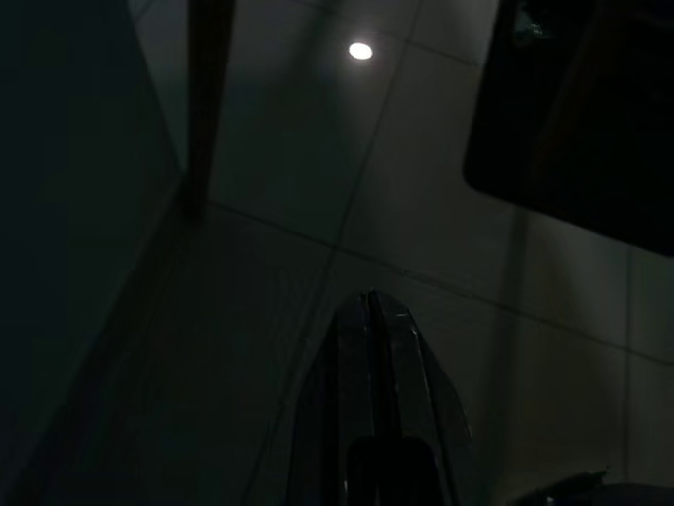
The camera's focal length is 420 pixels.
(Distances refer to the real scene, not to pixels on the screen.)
What's the spatial distance between pixel [211, 278] and pixel [543, 383]? A rough figure will do.
65 centimeters

Does the gap between the lens and pixel [543, 383] exceed 190 centimeters?
nope

Which is nearer to the camera, would you say: pixel [211, 278] or pixel [256, 462]?
pixel [256, 462]

Estimate the distance between the camera and pixel [273, 212]. A rough figure will do.
82 centimeters

What's the depth of pixel [618, 416] in this frame? A rough figure will do.
77 centimeters

What's the camera depth reading for pixel [501, 380]? A rough figure will do.
77 centimeters

